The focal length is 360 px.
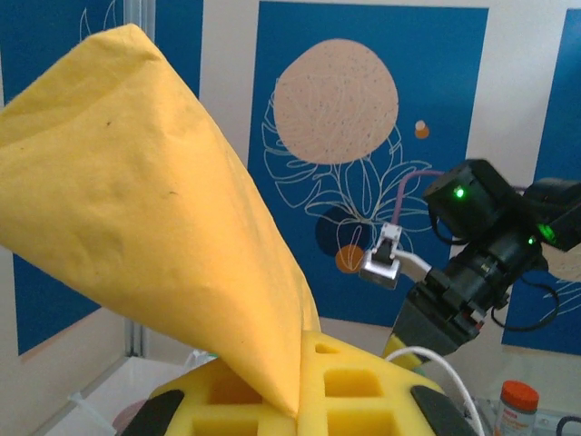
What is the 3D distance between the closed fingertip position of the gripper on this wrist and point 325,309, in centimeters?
67.8

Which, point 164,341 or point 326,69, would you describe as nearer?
point 326,69

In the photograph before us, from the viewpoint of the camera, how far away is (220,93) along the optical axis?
0.717 meters

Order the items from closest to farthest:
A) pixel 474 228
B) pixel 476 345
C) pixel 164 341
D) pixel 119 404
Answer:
pixel 474 228, pixel 119 404, pixel 476 345, pixel 164 341

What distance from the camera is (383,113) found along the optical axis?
0.676m

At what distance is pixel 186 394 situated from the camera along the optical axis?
0.062 m

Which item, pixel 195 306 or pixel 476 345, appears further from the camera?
pixel 476 345

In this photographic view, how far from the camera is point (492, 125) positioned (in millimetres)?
649

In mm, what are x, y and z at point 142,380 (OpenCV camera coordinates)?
(-291, 320, 696)

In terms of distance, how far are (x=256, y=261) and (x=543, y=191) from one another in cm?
38.7

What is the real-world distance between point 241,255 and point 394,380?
3.7 centimetres

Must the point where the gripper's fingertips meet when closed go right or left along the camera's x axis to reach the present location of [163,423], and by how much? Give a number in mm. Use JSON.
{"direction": "left", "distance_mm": 21}

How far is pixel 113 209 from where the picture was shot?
65 mm

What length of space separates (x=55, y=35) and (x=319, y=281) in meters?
0.618

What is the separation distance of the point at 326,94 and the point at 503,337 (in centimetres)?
59.1

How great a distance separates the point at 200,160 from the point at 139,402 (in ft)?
1.712

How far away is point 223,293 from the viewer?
0.062m

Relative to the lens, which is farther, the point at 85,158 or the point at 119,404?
the point at 119,404

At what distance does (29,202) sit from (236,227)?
0.041 metres

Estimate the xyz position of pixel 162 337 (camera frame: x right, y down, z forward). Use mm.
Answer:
(-295, 276, 818)

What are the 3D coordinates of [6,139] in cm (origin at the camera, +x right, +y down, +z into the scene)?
(-6.0, -1.6, 7.5)

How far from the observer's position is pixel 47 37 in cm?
52.3

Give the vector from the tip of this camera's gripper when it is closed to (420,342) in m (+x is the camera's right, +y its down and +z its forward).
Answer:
(0.114, 0.076, 0.222)

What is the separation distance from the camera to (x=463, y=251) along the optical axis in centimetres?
36.7

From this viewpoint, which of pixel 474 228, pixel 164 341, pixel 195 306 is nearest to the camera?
pixel 195 306

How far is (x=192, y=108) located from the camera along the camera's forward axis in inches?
3.01

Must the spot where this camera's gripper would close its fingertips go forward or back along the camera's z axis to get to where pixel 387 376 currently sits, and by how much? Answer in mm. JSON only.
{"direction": "back", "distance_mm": 26}
